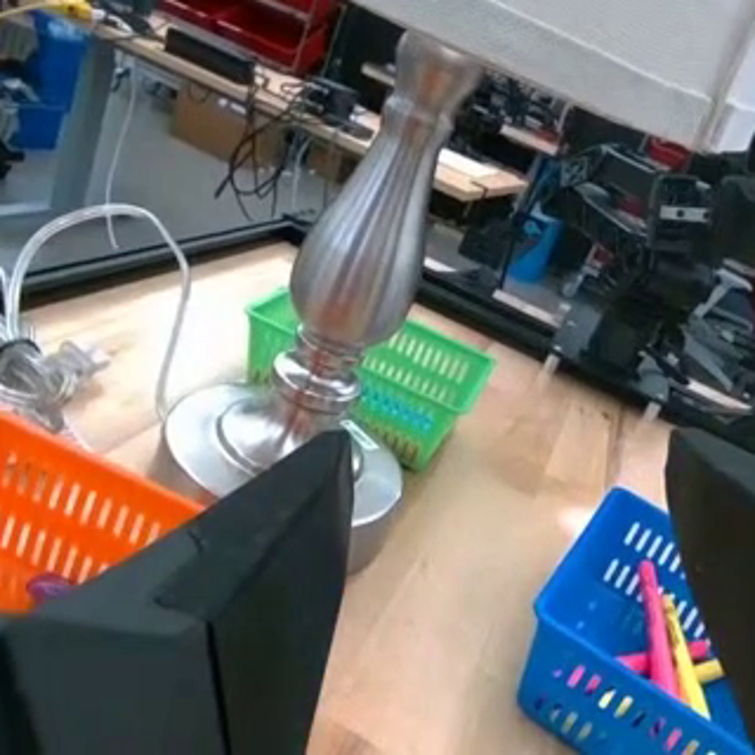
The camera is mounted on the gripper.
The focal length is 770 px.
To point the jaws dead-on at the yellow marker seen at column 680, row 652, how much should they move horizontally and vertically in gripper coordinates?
You'd move 10.4 cm to the right and 21.7 cm down.

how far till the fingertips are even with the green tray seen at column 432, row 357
42.3 cm more.

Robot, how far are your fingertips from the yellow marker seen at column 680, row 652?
The gap is 31.4 cm.

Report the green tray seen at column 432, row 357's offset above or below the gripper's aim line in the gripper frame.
The gripper's vertical error to the green tray seen at column 432, row 357, expressed in its own frame, is 14.9 cm down.

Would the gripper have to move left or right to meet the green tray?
Left!

